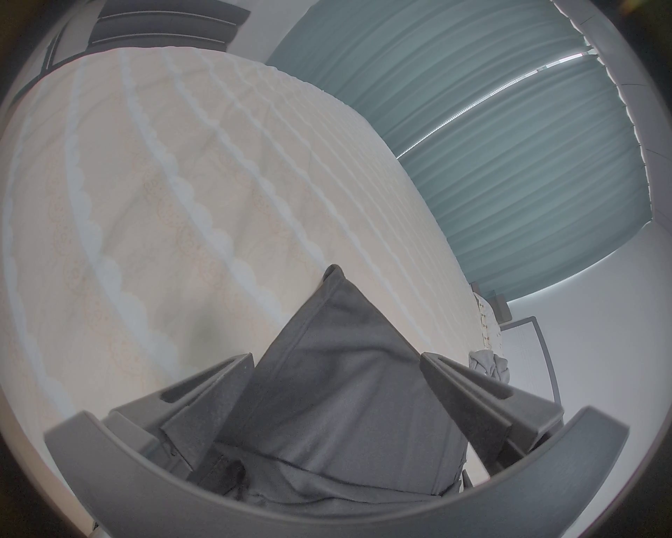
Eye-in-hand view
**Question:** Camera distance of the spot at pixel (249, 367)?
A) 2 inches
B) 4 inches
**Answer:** B) 4 inches

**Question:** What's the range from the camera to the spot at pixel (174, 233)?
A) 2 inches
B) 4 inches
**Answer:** B) 4 inches

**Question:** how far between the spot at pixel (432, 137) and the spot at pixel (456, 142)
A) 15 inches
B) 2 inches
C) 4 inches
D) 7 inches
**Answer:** D) 7 inches

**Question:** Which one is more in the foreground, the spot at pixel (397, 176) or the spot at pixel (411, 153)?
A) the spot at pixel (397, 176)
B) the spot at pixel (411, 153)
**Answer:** A) the spot at pixel (397, 176)

